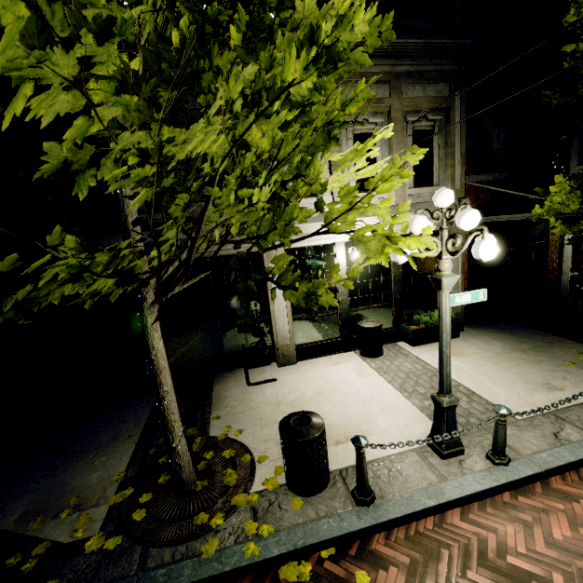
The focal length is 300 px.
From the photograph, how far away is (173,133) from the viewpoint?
1.60 m

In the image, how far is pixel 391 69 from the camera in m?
6.92

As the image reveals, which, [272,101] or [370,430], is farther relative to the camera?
[370,430]

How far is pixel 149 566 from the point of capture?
3243 mm

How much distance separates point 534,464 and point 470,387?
195 cm

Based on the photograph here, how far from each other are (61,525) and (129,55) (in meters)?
8.34

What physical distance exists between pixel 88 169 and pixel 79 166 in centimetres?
5

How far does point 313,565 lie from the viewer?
3213mm

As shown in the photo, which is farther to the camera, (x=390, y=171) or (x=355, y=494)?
(x=355, y=494)

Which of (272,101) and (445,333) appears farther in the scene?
(445,333)

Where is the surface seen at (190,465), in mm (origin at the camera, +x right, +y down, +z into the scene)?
(-1441, 2475, 4247)

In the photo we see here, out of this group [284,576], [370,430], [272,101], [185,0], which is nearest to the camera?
[185,0]

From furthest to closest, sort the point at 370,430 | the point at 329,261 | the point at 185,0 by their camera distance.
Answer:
the point at 329,261, the point at 370,430, the point at 185,0

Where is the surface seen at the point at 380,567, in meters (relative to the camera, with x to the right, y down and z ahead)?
(0.93, 2.90, 3.13)

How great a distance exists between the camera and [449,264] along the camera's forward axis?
3805 millimetres

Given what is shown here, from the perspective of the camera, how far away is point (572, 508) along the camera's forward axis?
3523 mm

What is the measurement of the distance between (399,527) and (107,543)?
11.3 feet

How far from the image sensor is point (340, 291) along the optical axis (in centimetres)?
776

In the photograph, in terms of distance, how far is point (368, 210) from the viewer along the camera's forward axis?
2.74 meters

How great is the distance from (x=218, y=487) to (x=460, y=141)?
9.16m

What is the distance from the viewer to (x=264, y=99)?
6.60ft

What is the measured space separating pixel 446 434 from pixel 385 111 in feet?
23.4

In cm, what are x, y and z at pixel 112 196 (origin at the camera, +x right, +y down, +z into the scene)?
(-388, -207, 644)
